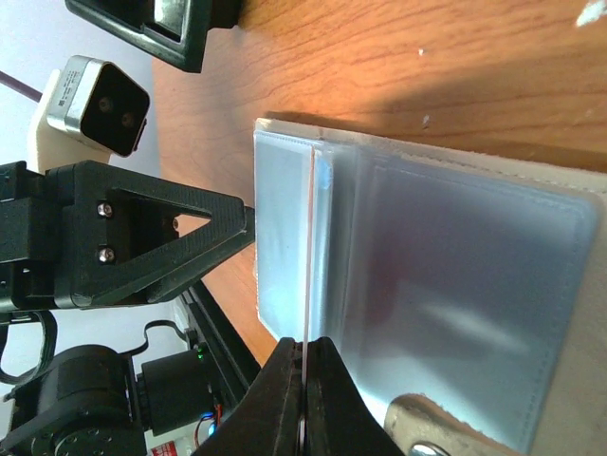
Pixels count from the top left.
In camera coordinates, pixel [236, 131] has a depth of 0.22 m.
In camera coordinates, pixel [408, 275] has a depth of 0.11 m.
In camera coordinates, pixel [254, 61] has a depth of 0.18 m.
